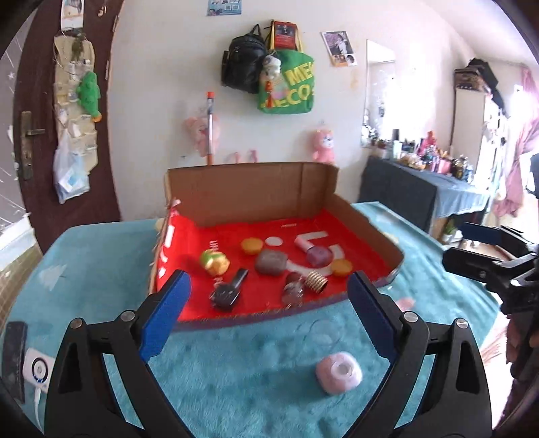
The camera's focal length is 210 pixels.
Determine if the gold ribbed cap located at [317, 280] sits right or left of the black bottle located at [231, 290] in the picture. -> right
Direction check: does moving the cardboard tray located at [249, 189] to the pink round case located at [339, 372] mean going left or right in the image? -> right
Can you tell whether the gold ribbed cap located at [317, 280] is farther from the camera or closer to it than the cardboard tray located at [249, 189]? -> closer
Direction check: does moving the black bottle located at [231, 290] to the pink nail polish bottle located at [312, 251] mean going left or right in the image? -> right
